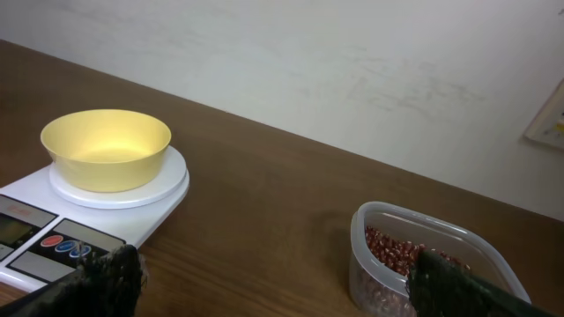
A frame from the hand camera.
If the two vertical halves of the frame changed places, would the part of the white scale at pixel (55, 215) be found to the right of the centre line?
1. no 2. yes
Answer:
2
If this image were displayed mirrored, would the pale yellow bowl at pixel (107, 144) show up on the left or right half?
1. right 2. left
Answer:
1
